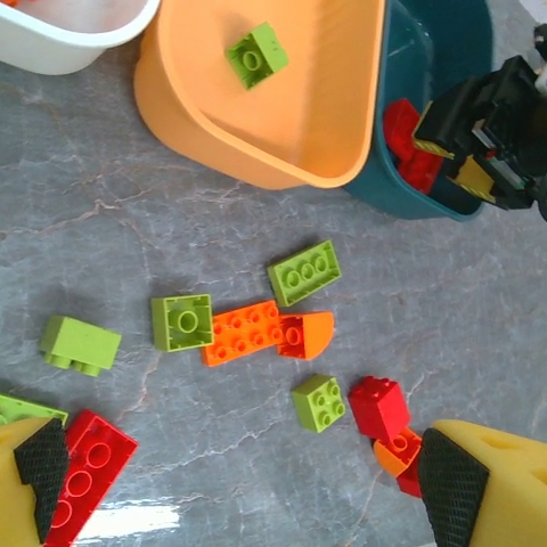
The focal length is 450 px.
**Question:** If the camera were focused on the lime green lego at [74, 344], would switching to the lime brick at [317, 398] mean focusing nearer?
a: yes b: no
**Answer:** b: no

**Question:** Which of the lime green lego at [74, 344] or the lime brick at [317, 398] would a ball rolled straight from the camera at constant speed take longer to hit, if aimed at each in turn?
a: the lime brick b: the lime green lego
**Answer:** a: the lime brick

**Question:** To spot the white tub at [43, 37] near the beginning of an edge-to-edge sweep of the photo, should the sweep begin at the right or left edge?
a: right b: left
**Answer:** b: left

**Question:** Hooking the white tub at [43, 37] and towing it leftward across the picture would take it which way, away from the centre or toward the centre?
a: toward the centre b: away from the centre
**Answer:** b: away from the centre

**Question:** Would a gripper starting at the right edge of the image have more or less risk of hitting the lime green lego at [74, 344] than one at the left edge?
a: more b: less
**Answer:** b: less

